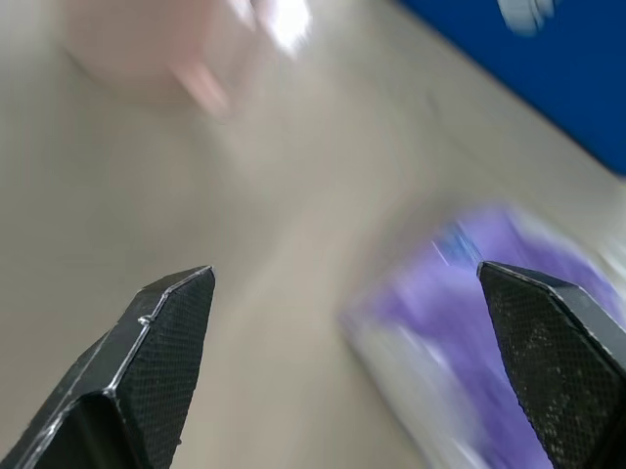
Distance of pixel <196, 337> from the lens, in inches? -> Around 3.4 in.
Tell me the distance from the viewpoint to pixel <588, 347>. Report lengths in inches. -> 2.4 in.
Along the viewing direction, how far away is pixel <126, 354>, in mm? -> Looks like 61 mm.
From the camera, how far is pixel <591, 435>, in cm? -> 6.2 cm from the camera.
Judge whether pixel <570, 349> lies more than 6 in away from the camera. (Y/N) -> N.
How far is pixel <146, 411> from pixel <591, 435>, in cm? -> Approximately 7.3 cm.
